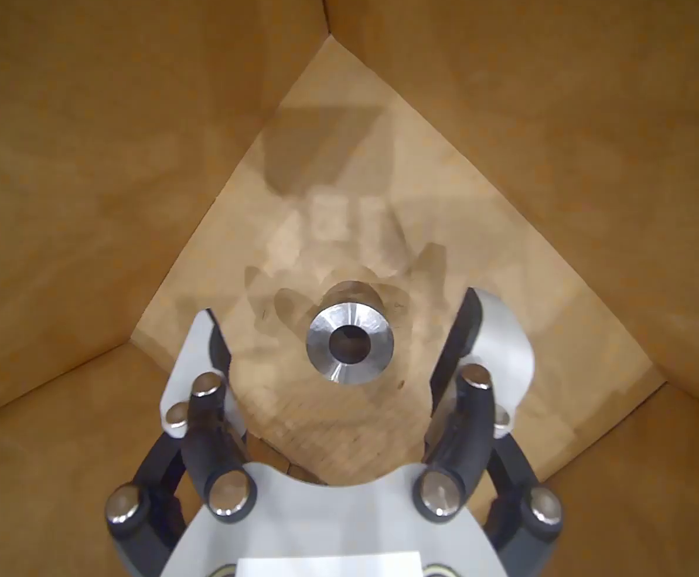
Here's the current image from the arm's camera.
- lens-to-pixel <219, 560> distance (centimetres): 6.1
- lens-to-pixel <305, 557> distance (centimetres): 6.0
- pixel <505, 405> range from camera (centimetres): 7.4
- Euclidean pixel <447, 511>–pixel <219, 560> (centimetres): 5.2
